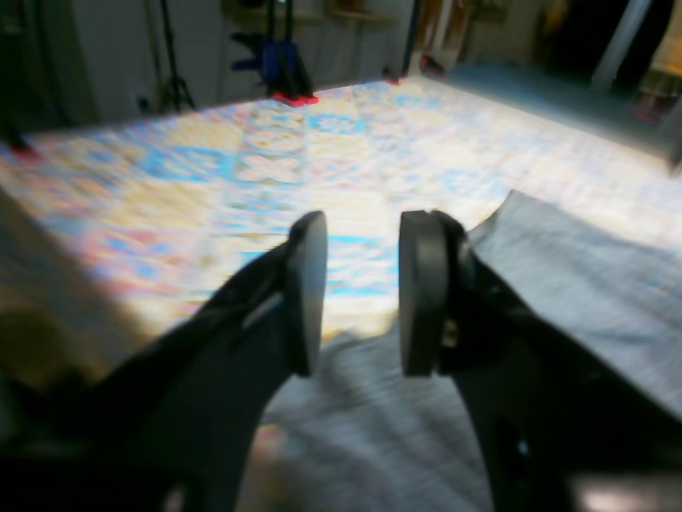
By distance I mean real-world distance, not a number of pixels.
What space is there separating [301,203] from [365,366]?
212mm

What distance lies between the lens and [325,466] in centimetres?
20.1

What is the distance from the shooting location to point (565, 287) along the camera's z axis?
1.153 ft

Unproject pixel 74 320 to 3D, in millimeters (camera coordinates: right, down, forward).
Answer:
(-198, 48, 306)

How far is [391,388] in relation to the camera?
0.243 m

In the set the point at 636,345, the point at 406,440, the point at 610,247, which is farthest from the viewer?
the point at 610,247

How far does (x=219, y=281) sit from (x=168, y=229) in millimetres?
86

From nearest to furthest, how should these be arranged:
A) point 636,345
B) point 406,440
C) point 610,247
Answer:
point 406,440 < point 636,345 < point 610,247

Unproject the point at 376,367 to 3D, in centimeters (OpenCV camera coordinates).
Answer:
(2.4, 7.4, 25.5)

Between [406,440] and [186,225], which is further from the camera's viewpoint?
[186,225]

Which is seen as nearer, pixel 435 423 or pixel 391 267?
pixel 435 423

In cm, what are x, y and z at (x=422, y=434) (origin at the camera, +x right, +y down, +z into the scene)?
(4.7, 10.3, 21.9)

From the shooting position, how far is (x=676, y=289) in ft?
1.217

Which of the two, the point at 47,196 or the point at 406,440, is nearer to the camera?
the point at 406,440

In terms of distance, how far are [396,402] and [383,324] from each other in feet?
0.216

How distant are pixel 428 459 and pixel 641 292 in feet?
1.002

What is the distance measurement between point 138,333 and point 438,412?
20.0cm

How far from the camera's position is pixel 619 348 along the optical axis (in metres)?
0.296

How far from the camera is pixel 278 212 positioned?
1.291 feet

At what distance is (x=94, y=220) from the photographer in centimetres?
34.8

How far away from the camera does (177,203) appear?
386 mm

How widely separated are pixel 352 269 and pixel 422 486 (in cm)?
18.1

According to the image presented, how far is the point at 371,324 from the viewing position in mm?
286
